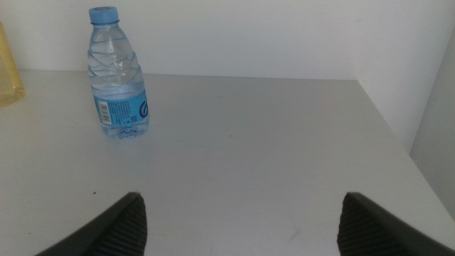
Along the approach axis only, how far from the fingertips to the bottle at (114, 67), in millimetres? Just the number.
288

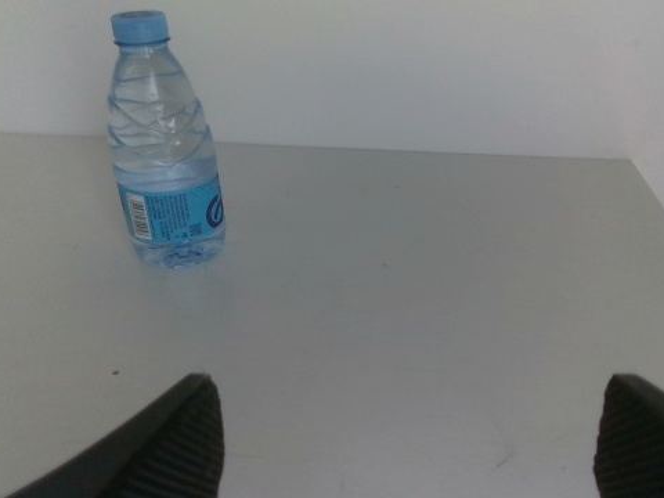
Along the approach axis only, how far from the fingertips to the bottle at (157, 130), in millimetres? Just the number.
287

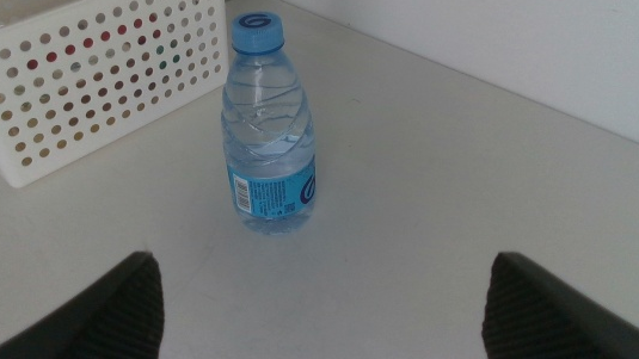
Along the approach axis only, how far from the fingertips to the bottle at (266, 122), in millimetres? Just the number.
219

